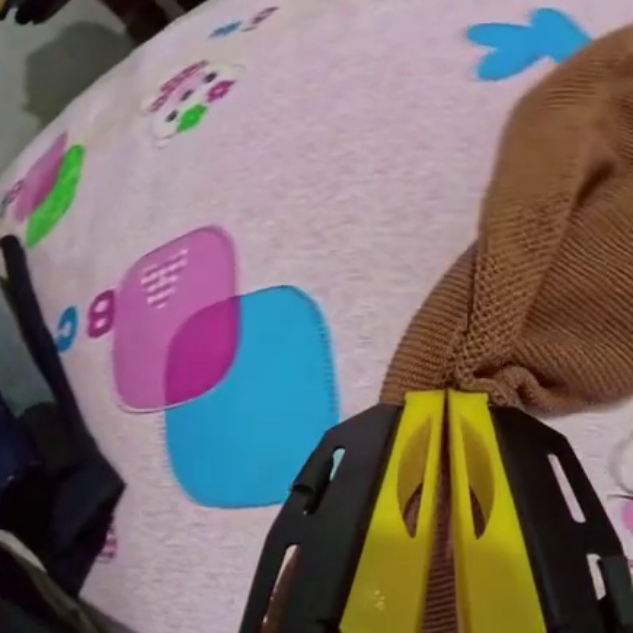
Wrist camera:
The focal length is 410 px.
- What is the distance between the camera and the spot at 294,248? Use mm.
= 266
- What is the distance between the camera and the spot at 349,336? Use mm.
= 227
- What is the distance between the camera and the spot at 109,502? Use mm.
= 281
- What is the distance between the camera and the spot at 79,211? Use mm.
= 444
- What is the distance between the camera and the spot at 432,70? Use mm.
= 267
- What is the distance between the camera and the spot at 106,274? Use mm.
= 370
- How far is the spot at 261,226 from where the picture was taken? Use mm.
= 287
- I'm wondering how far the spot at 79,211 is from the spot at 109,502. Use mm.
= 323
